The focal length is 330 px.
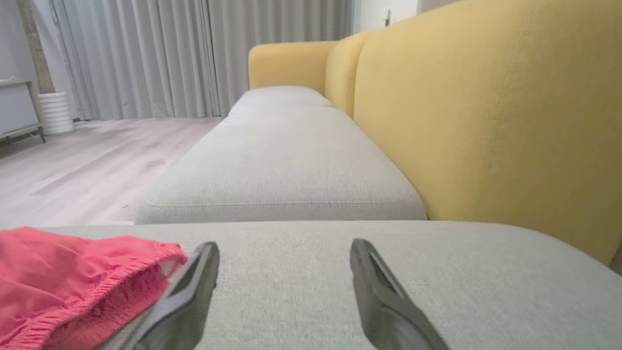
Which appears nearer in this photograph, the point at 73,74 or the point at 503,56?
the point at 503,56

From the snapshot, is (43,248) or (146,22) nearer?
(43,248)

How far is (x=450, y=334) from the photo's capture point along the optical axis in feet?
0.77

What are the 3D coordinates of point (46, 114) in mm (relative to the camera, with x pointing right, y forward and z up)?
(-2289, 2705, 543)

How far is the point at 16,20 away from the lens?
2.71 m

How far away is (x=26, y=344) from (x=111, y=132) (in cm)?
324.6

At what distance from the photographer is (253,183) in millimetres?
616

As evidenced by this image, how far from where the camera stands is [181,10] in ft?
10.99

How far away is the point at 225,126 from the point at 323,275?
96.0 cm

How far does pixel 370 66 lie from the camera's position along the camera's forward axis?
1.29 m

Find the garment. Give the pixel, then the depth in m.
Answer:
[0, 298], 0.177 m

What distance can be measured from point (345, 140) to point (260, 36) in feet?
9.60

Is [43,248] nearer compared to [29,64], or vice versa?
[43,248]

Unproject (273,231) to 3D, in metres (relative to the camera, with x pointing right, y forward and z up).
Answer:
(-0.046, 0.393, -0.069)

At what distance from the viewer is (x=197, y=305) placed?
0.08 meters

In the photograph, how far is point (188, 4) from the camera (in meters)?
3.34

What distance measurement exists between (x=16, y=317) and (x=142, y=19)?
12.708 ft

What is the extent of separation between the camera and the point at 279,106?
4.978 ft
